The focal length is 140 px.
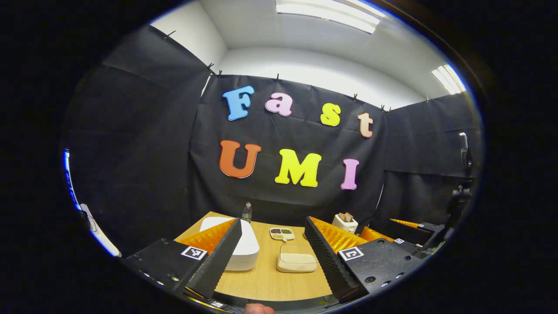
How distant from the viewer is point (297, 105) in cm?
103.6

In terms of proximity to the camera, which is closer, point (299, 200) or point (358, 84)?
point (299, 200)

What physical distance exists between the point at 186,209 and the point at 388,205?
1.684 metres

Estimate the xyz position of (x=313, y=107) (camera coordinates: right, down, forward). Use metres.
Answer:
(0.282, -0.467, 1.034)

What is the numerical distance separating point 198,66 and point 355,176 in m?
1.607

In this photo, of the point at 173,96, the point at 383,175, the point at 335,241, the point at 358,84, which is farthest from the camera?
the point at 358,84

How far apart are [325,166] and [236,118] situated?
0.794 metres

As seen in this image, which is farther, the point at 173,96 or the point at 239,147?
the point at 239,147

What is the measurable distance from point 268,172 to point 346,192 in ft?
2.101

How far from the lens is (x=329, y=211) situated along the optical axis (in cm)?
96.9

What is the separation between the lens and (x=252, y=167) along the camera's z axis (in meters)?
0.987

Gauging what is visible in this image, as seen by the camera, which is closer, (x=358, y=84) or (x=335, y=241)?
(x=335, y=241)

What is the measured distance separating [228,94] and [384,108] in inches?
60.15

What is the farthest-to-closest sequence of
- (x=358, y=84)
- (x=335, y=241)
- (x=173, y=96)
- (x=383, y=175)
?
(x=358, y=84) → (x=383, y=175) → (x=173, y=96) → (x=335, y=241)

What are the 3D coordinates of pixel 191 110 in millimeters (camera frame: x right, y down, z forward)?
(-650, -399, 827)

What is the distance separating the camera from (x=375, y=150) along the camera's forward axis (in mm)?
989

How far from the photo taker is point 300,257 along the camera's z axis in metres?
0.476

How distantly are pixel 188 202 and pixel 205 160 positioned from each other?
41.7cm

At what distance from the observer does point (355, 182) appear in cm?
98.6

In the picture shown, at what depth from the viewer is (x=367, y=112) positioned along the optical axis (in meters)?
1.026

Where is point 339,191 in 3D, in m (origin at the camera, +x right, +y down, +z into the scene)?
(0.470, 0.290, 0.982)

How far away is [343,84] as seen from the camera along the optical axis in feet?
3.652

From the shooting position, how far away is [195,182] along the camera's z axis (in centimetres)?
91.8
